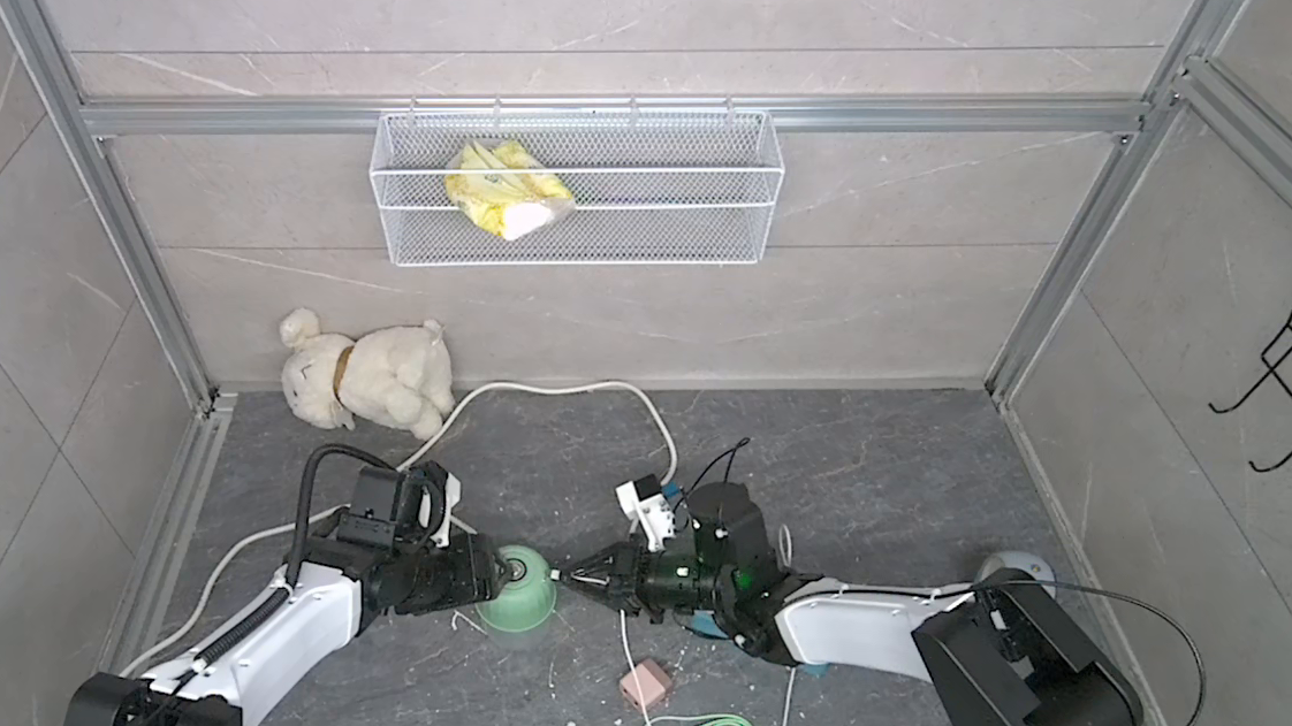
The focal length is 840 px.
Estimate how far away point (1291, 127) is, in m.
0.783
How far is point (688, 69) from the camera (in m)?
0.911
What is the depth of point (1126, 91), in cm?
93.1
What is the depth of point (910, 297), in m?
1.162
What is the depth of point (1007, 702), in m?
0.507
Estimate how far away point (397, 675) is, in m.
0.947
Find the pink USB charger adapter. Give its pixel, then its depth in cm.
(647, 684), 91.5 cm
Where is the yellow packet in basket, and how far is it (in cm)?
(500, 184), 87.0 cm
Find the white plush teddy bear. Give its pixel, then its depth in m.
(390, 375), 1.110 m
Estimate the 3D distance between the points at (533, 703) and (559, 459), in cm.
35.0
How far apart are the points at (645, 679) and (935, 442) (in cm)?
57.1
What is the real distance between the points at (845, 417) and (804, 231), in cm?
29.0
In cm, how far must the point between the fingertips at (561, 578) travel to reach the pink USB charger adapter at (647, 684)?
15.4
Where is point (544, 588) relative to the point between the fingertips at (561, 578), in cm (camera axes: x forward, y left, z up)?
0.4, 1.8, -1.2
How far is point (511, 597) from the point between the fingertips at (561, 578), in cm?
5.7
